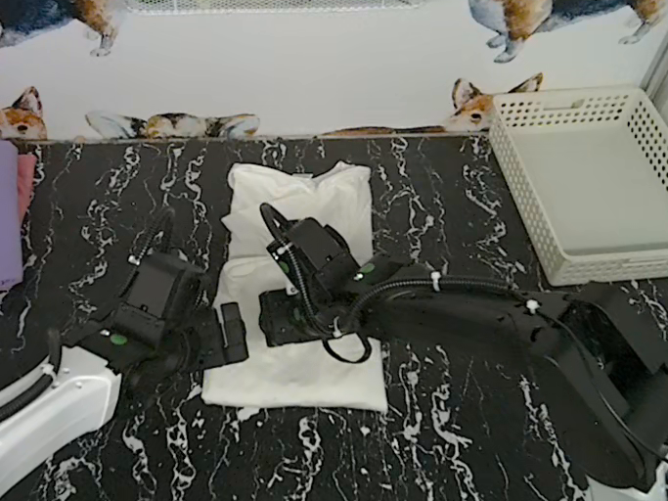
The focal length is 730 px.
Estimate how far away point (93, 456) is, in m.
0.896
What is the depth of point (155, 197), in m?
1.169
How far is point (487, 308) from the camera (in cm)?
60.1
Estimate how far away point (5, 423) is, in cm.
51.5
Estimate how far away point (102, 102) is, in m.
1.216
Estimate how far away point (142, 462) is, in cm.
89.3
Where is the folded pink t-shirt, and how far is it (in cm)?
(25, 163), 118.6 cm
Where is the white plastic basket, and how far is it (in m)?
(609, 193), 1.124 m
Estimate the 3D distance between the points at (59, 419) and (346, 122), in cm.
84.4
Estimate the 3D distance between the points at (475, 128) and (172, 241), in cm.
57.1
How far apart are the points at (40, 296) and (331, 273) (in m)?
0.489
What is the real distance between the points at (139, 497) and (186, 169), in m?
0.525
